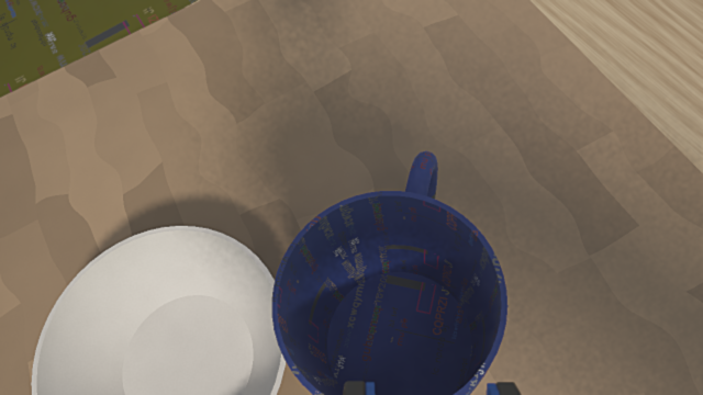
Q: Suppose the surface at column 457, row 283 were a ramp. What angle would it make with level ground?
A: 83°
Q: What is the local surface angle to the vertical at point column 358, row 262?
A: 6°
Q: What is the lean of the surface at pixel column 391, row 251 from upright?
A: 6°
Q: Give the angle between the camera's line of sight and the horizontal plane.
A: 63°
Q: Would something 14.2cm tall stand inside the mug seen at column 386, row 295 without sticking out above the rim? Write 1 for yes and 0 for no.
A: 0
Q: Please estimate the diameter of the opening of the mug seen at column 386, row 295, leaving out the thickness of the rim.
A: 8.4cm
